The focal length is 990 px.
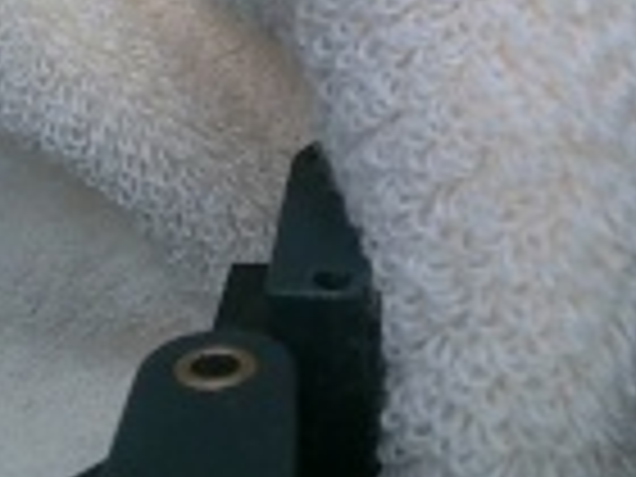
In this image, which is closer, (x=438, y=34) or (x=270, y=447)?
(x=270, y=447)

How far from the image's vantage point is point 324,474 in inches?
3.28

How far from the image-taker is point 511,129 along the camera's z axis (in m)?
0.084

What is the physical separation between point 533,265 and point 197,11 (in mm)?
56

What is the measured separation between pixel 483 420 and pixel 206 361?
0.074ft

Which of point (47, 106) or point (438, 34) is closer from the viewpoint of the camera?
point (438, 34)

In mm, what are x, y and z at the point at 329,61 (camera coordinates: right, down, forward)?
(1, -17, 92)

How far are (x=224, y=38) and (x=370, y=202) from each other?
1.50 inches

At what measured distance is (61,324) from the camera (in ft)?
0.508

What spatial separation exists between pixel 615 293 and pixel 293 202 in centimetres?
3.1

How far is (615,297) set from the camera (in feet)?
0.265

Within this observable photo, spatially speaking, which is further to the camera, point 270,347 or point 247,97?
point 247,97

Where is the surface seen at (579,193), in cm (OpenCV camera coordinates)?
(2.2, -0.4, 8.2)

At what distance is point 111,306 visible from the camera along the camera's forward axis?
148 millimetres

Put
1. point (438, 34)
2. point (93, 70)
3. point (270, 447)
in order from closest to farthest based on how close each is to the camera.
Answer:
1. point (270, 447)
2. point (438, 34)
3. point (93, 70)

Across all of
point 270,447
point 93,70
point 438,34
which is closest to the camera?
point 270,447

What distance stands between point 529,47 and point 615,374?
0.094ft

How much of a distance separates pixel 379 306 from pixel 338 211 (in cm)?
1.2

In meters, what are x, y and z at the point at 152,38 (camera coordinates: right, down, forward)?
(-0.020, -0.024, 0.118)

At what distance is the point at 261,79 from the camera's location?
4.55 inches

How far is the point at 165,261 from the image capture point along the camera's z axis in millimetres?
135

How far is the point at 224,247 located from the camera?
0.123 meters

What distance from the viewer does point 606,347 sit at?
0.261 feet
